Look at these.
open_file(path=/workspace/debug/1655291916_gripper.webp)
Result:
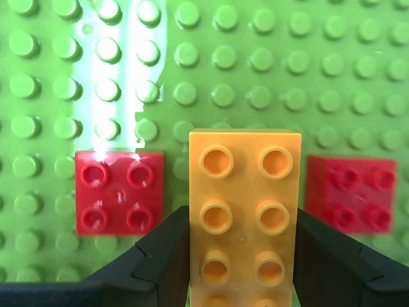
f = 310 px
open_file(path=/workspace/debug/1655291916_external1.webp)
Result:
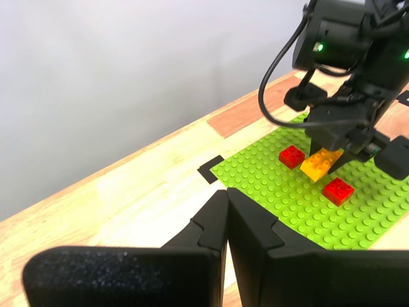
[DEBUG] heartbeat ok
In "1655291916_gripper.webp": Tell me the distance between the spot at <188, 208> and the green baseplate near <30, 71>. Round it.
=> approximately 3 inches
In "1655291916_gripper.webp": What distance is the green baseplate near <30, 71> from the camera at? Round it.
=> approximately 5 inches
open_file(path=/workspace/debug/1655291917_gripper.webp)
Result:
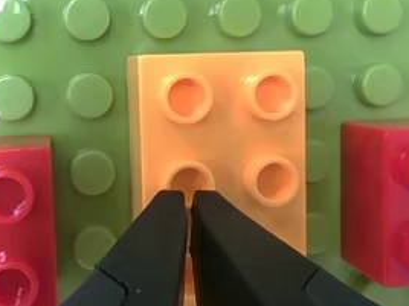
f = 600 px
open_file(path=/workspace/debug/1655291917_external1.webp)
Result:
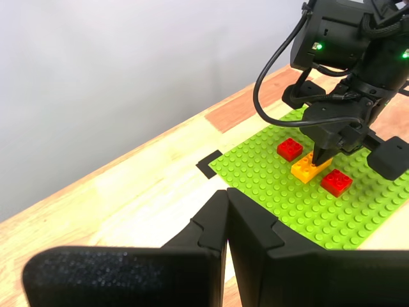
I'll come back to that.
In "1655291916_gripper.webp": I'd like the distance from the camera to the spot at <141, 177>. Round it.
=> approximately 5 inches
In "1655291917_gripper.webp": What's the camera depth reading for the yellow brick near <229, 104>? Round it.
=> approximately 4 inches
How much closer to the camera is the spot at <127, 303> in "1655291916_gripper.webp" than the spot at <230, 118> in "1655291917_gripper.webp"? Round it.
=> 3 inches
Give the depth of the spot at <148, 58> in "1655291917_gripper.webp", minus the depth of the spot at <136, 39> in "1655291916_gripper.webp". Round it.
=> -1 inch
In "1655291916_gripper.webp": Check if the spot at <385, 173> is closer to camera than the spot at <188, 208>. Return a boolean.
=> false
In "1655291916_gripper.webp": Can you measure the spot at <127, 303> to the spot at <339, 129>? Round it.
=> approximately 5 inches
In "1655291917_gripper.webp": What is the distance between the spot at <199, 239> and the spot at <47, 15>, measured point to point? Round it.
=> approximately 2 inches
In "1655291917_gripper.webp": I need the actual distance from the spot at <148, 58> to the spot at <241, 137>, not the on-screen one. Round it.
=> approximately 1 inch
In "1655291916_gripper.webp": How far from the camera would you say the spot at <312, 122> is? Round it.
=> approximately 5 inches
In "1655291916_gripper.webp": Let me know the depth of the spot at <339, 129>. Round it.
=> approximately 6 inches
